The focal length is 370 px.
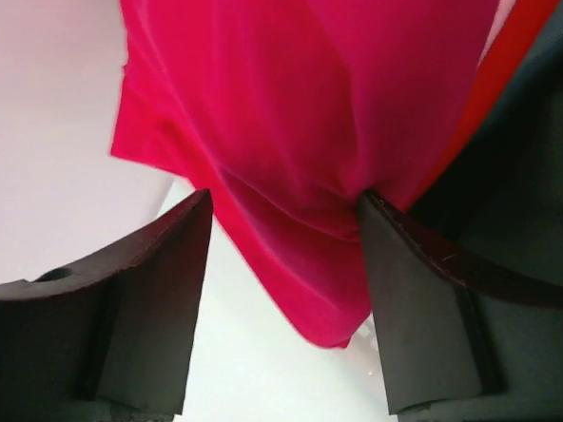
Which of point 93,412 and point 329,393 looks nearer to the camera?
point 93,412

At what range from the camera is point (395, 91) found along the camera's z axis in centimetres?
11.8

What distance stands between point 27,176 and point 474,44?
0.299 m

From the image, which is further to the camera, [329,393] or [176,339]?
[329,393]

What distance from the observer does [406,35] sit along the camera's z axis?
108 mm

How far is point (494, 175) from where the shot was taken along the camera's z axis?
0.486 ft

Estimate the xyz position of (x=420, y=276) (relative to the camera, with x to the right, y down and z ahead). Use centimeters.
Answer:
(3.3, 1.5, 8.2)

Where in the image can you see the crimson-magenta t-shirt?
[306,124]

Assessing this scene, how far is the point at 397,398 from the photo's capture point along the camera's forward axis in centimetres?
10.3

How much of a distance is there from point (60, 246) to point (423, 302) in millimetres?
338

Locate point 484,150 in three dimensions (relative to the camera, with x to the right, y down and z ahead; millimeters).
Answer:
(89, -27, 149)

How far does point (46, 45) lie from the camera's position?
0.711 ft

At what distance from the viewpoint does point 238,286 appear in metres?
0.414

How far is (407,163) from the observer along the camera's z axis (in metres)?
0.136

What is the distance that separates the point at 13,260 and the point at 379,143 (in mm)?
322

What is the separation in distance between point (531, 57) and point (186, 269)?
0.489 ft

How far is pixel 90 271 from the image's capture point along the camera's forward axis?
75mm

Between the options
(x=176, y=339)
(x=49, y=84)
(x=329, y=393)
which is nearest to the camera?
(x=176, y=339)
